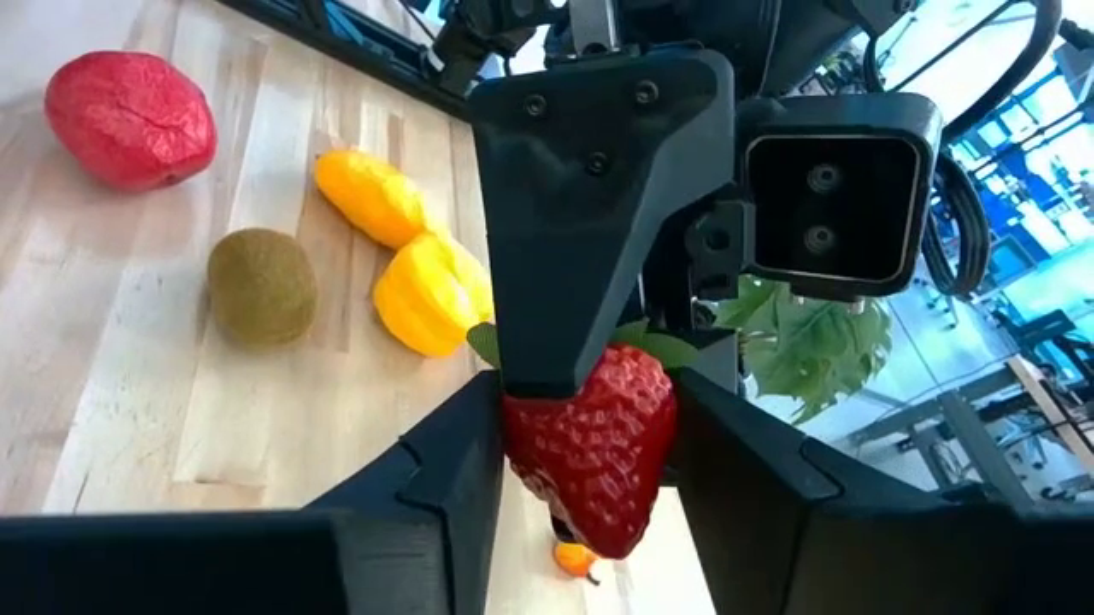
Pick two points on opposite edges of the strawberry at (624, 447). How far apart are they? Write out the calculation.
Actual size ≈ 2.7 cm
Endpoints: (533, 491), (674, 423)
Size in pixels = √((674 − 533)² + (491 − 423)²) = 157 px
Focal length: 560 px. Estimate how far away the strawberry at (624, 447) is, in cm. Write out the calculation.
Depth = focal length × actual size ÷ size in pixels = 560 × 2.7 ÷ 157 = 9.6 cm
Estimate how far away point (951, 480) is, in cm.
246.2
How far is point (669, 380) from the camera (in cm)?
10.0
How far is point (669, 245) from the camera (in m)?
0.16
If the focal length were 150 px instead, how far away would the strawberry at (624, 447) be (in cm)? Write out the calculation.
Depth = focal length × actual size ÷ size in pixels = 150 × 2.7 ÷ 157 = 2.6 cm
